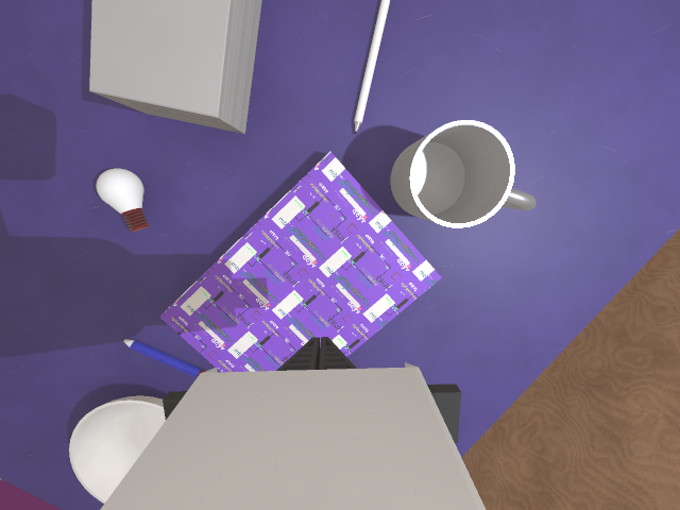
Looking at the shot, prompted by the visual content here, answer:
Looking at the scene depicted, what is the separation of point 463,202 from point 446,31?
14.3 cm

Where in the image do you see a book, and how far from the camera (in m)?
(303, 277), 0.277 m

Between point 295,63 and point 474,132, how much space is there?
0.16m

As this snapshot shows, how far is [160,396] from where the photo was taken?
12.95 inches

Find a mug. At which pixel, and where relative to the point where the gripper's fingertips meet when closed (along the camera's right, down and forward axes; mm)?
[458,175], offset (117, -122, 109)

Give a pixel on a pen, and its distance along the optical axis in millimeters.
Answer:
(164, 357), 310 millimeters

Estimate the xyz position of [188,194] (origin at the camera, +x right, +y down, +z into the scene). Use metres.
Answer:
(-0.140, -0.055, 0.286)

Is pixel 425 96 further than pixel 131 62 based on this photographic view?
Yes

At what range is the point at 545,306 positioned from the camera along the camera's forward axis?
0.31 metres

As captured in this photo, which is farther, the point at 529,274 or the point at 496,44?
the point at 529,274

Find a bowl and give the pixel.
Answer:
[113, 441]

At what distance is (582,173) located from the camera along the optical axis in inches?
11.14

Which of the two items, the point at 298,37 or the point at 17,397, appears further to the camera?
the point at 17,397

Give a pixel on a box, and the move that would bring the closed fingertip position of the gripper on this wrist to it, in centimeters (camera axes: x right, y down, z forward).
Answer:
(176, 57), offset (-9.7, -18.1, 3.4)

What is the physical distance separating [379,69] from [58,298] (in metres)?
0.37

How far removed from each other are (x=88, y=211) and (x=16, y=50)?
0.14 m

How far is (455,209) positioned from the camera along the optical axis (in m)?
0.27

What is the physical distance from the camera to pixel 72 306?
0.31m

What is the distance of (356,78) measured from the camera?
0.873 ft

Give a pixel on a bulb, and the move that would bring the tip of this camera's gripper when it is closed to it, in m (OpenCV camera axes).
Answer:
[123,196], offset (-0.169, -0.100, 0.087)

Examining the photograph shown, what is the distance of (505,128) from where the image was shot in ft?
0.90

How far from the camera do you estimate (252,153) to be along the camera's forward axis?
27.9 cm

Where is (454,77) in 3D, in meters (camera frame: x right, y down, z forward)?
(0.098, -0.153, 0.266)
